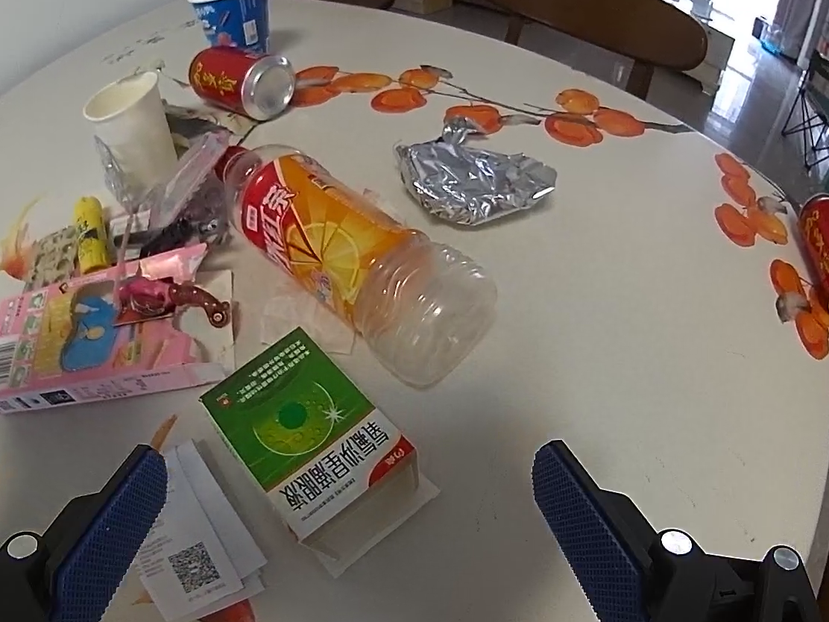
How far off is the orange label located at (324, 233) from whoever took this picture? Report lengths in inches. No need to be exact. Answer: 9 in
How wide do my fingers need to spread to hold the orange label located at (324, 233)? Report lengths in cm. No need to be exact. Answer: 6 cm
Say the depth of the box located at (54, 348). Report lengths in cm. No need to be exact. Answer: 24 cm
